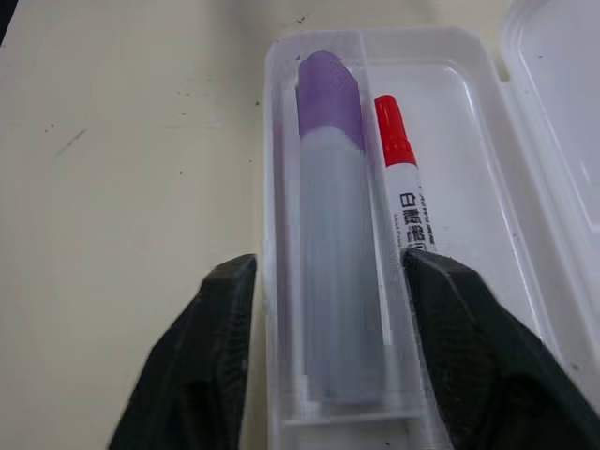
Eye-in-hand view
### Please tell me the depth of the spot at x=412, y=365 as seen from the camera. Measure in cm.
~10 centimeters

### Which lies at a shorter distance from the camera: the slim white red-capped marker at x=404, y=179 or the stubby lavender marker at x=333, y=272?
The stubby lavender marker

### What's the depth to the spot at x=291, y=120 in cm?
~15 centimeters

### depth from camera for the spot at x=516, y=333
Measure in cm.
~6 centimeters

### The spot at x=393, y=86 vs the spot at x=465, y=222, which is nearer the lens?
The spot at x=465, y=222

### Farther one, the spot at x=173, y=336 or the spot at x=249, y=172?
The spot at x=249, y=172

